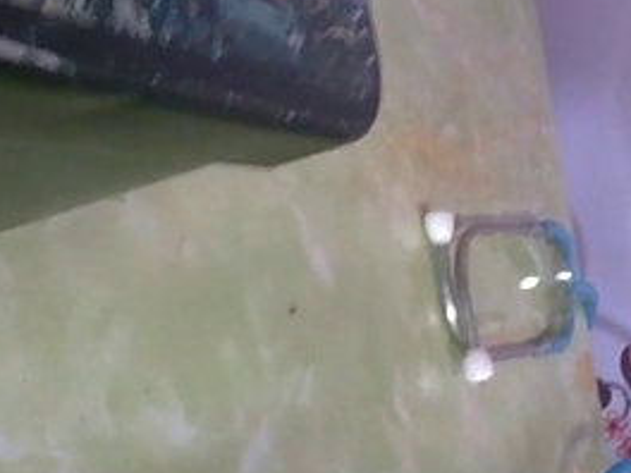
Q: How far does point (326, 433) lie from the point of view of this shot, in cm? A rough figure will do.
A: 27 cm
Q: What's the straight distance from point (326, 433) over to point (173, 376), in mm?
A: 67 mm
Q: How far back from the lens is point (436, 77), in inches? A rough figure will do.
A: 16 in
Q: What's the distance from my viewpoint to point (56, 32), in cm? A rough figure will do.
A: 8 cm
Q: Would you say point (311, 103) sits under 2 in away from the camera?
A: No
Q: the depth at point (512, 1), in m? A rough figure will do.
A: 0.56 m
